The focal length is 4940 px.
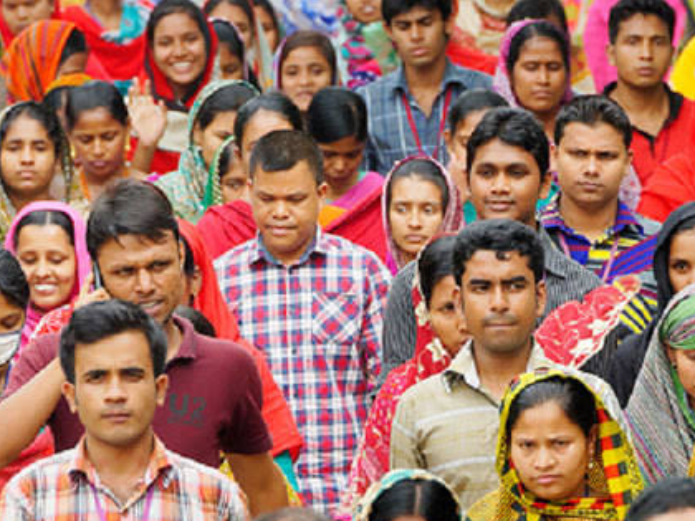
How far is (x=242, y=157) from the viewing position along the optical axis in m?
19.9

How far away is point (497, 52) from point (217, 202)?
17.2ft

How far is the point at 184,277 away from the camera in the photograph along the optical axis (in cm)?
1589

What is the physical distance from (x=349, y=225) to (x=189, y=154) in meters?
1.65

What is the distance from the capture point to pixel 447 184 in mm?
18435

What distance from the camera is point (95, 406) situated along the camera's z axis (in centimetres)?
1265

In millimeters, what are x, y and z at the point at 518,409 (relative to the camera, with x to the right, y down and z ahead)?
(464, 403, 13370)

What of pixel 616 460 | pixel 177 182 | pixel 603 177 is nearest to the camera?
pixel 616 460

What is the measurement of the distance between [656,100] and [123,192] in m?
6.75

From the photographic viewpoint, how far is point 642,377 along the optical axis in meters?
14.5

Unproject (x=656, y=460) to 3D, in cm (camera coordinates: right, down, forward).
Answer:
(89, 58, 1429)

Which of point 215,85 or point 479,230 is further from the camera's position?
point 215,85

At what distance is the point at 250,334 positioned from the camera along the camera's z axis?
1713 cm

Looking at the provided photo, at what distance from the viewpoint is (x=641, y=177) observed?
20925mm

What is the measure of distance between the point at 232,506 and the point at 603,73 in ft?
41.0

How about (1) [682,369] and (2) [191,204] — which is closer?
(1) [682,369]

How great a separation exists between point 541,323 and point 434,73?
607 cm

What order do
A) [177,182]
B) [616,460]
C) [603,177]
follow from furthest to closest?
[177,182]
[603,177]
[616,460]

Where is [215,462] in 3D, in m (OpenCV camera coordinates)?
(-0.37, 0.56, 13.79)

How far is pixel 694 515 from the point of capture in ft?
38.9

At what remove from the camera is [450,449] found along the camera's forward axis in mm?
14106

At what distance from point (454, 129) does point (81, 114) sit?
1631 millimetres

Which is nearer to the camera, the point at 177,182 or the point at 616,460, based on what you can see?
the point at 616,460
